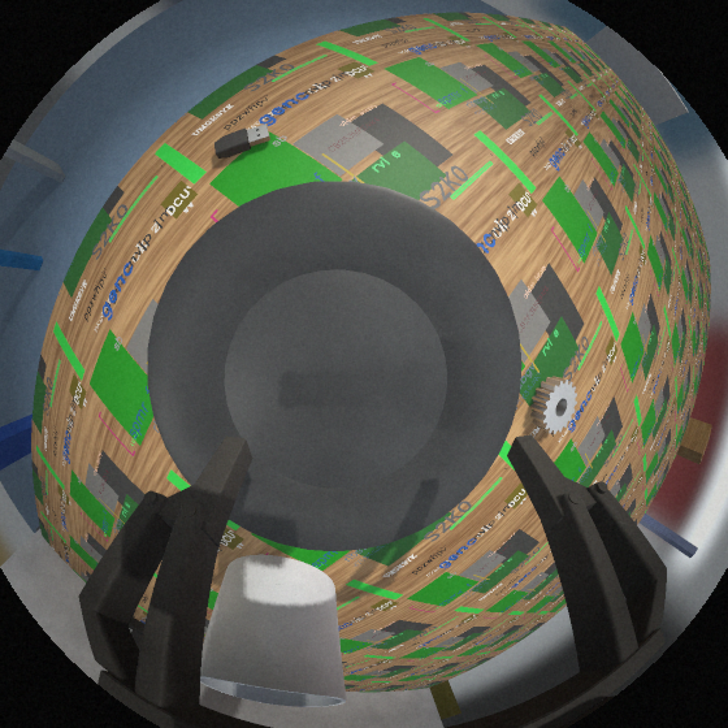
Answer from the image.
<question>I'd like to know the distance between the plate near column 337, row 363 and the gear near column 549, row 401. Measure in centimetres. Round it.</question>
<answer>I'd say 13 cm.</answer>
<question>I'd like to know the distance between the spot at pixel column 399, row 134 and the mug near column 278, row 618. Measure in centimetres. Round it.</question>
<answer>I'd say 29 cm.</answer>
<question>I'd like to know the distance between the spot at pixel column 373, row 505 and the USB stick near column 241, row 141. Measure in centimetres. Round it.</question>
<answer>I'd say 22 cm.</answer>
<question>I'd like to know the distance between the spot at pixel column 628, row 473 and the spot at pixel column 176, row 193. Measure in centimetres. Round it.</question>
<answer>I'd say 54 cm.</answer>
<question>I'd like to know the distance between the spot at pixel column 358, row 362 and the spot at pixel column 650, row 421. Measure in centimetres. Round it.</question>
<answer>I'd say 41 cm.</answer>
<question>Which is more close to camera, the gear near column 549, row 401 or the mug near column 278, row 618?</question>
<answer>Should be the mug.</answer>
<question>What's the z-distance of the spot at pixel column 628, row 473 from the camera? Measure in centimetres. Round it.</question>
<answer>The camera is 20 cm from the spot at pixel column 628, row 473.</answer>
